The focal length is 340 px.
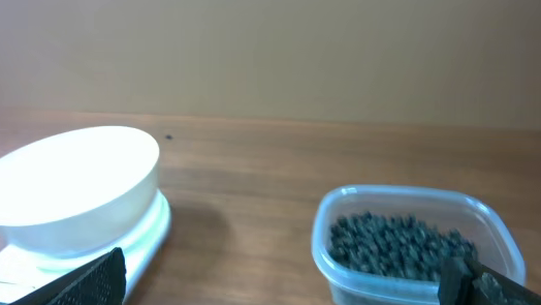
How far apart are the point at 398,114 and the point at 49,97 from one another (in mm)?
720

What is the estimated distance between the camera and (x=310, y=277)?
0.332 meters

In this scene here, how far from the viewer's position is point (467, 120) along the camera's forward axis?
565mm

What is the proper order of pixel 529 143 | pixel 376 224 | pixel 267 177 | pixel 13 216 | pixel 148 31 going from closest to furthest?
pixel 376 224, pixel 13 216, pixel 267 177, pixel 529 143, pixel 148 31

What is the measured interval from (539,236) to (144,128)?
24.53 inches

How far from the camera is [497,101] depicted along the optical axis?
0.538 meters

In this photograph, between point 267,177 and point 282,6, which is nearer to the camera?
point 267,177

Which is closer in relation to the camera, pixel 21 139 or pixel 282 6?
pixel 282 6

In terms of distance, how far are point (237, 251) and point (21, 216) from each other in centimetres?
22.6

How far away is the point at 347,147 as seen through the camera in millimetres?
537

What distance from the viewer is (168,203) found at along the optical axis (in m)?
0.448

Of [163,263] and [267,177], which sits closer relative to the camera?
[163,263]

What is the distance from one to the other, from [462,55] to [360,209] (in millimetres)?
354

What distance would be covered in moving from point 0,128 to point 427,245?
2.574 feet

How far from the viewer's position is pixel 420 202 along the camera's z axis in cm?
31.7

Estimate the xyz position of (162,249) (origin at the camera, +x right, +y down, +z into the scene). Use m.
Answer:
(-0.119, 0.108, 0.379)

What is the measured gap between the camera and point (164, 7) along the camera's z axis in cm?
58.0

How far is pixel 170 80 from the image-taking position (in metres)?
0.651

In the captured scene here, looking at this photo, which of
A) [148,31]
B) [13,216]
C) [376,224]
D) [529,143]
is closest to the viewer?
[376,224]

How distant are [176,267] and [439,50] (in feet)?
1.614

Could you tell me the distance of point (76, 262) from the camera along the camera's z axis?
321 millimetres

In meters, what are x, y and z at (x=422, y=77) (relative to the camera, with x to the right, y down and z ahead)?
(0.256, -0.126, 0.545)

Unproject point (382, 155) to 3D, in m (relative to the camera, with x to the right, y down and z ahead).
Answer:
(0.174, 0.005, 0.510)
